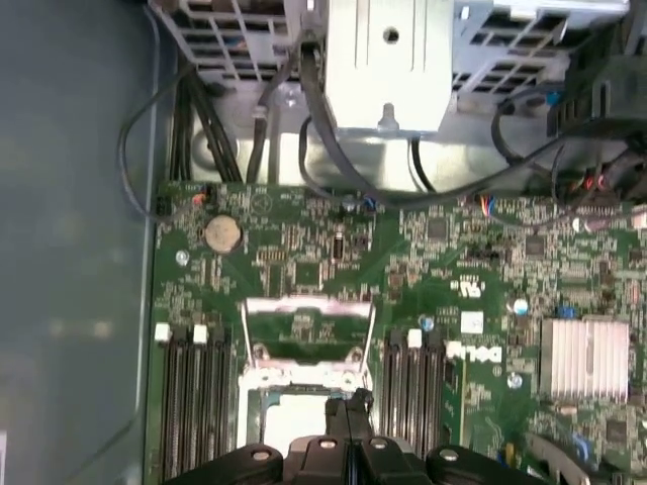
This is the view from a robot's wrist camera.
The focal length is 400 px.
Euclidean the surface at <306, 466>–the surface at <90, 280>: 13 cm.
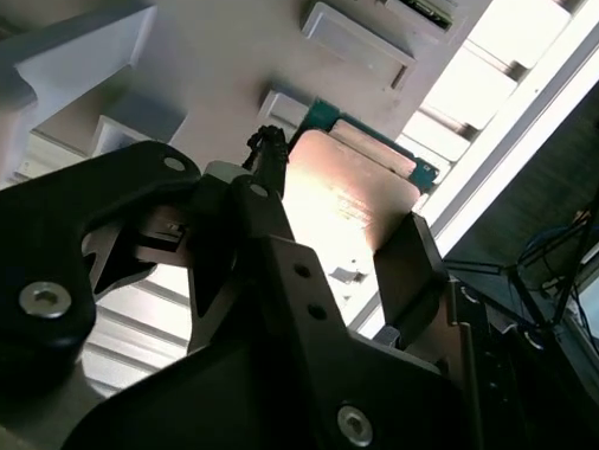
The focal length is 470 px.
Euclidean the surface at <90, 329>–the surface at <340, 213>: 9 cm.
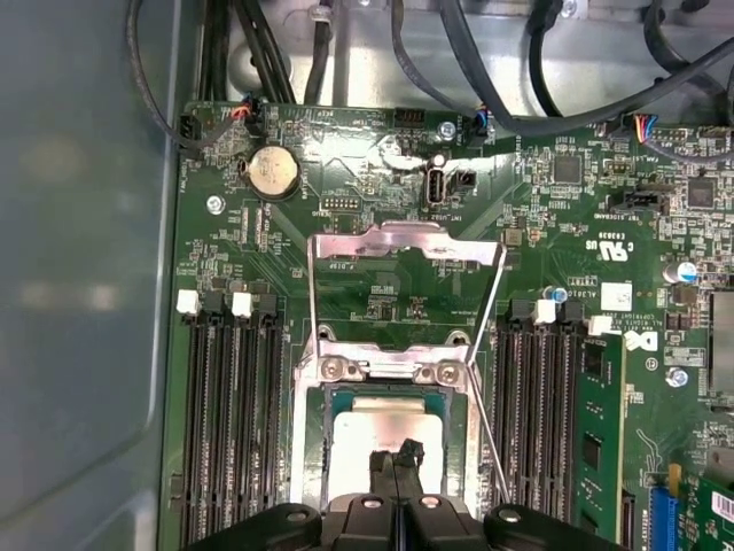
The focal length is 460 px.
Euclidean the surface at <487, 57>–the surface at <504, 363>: 14 cm.
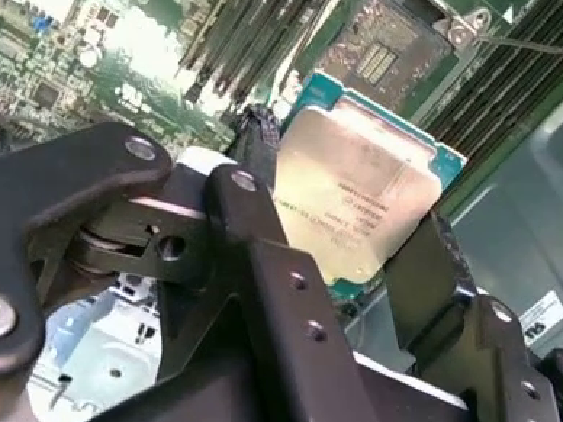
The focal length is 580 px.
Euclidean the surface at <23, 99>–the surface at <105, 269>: 24 cm.
